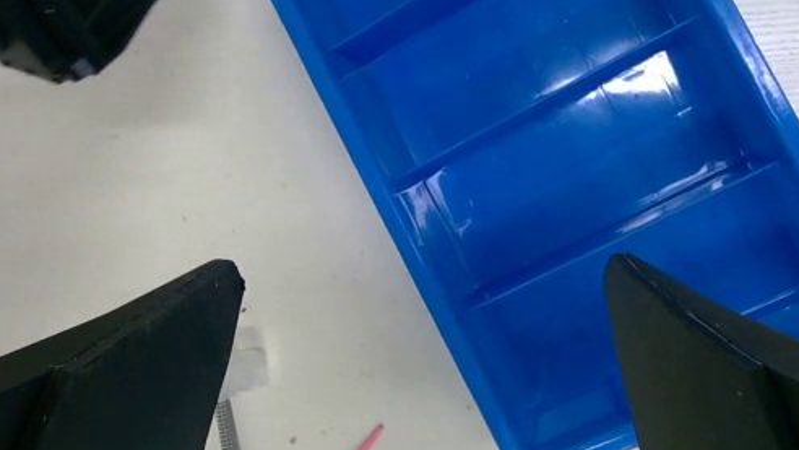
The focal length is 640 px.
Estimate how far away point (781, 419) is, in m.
0.072
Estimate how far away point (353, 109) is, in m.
0.339
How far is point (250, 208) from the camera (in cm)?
44.0
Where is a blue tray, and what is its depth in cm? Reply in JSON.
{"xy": [554, 98], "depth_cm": 35.1}
